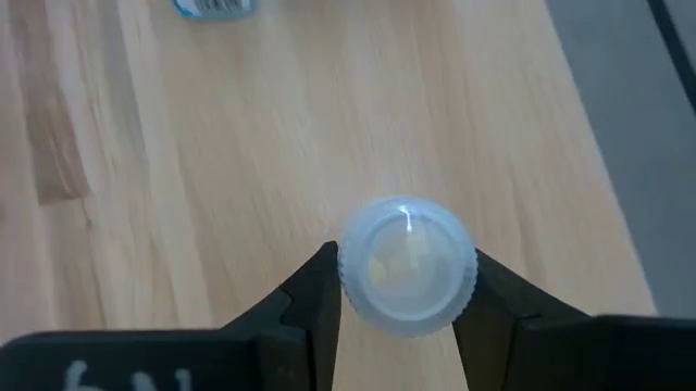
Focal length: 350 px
| the spot at (51, 361) depth estimate | 3.6 centimeters |
| the spot at (144, 241) depth estimate | 28.7 centimeters |
| the spot at (51, 247) depth estimate | 27.8 centimeters |
| the spot at (588, 192) depth estimate | 17.0 centimeters |
| the spot at (297, 118) depth estimate | 16.3 centimeters |
| the spot at (596, 51) depth estimate | 112.6 centimeters |
| the spot at (297, 118) → the spot at (588, 192) length | 14.4 centimeters |
